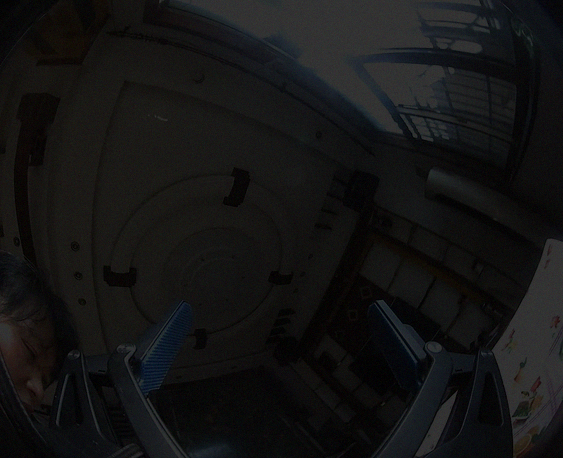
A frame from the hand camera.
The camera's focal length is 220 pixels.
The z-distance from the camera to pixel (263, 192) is 2.3 metres.
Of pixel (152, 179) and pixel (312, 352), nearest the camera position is pixel (152, 179).
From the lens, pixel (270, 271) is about 2.9 metres away.
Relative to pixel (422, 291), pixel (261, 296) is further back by 1.0 metres.
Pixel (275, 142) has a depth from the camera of 2.1 metres.
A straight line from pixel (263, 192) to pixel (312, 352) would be 2.6 metres long.
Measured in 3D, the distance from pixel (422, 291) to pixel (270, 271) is 2.0 metres.
